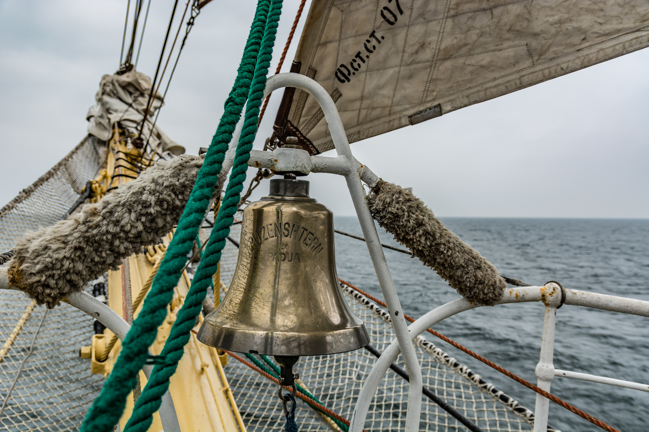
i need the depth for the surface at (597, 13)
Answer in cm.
127.2 centimeters.

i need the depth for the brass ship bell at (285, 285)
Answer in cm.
97.6 centimeters.

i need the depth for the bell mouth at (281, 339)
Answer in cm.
87.1 centimeters.

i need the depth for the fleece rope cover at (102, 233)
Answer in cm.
89.3 centimeters.

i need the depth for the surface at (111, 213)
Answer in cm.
90.5 centimeters.

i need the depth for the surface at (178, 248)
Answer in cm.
62.2 centimeters.

